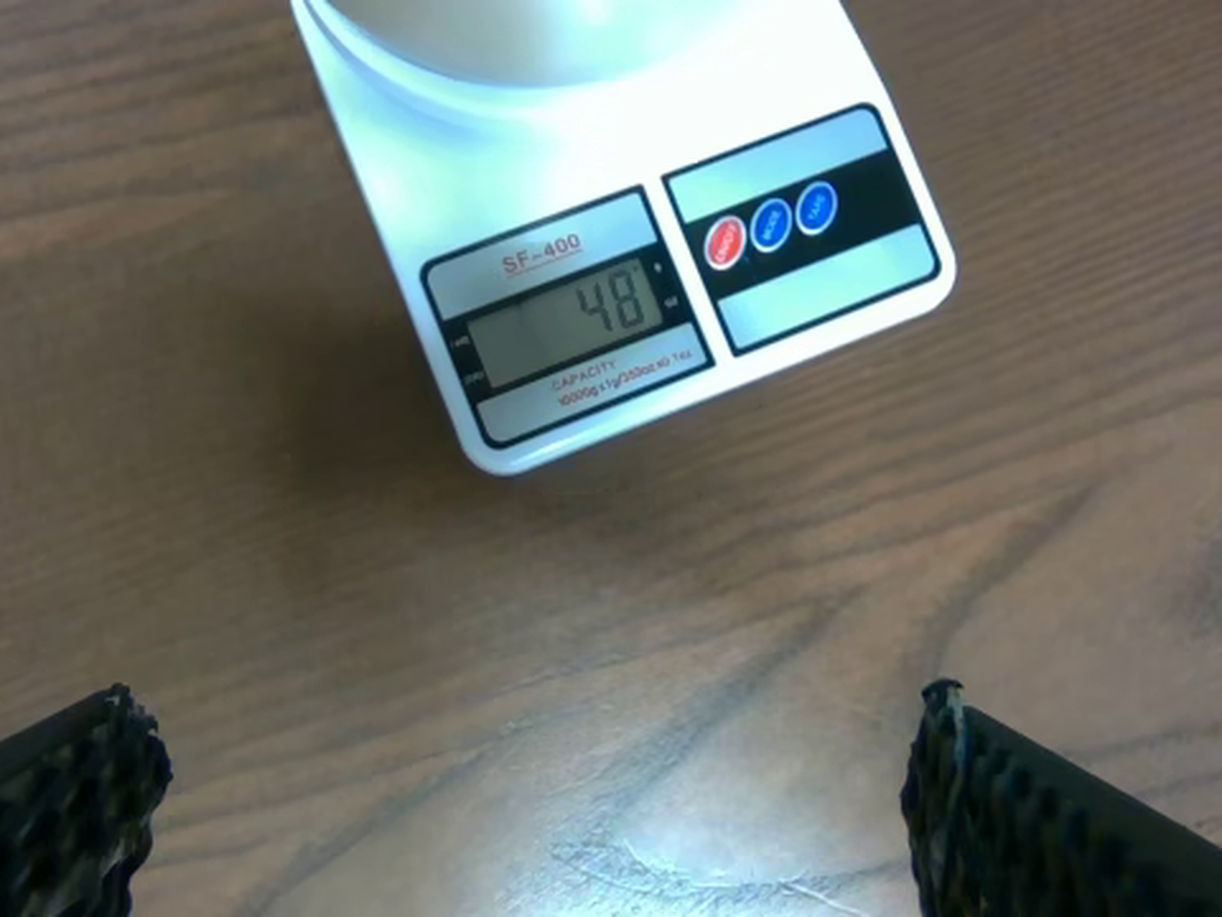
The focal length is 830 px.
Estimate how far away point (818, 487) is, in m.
0.24
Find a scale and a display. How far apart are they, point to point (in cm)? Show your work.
Scale: pixel (663, 227), depth: about 23.2 cm
Display: pixel (594, 309), depth: about 22.8 cm
Offset across the image: about 3.1 cm
Depth offset = 23.2 - 22.8 = 0.4 cm
Total distance = sqrt(offset across the image^2 + depth offset^2) = sqrt(3.1^2 + 0.4^2) = 3.1 cm
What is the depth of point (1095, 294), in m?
0.25
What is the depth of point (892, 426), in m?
0.24
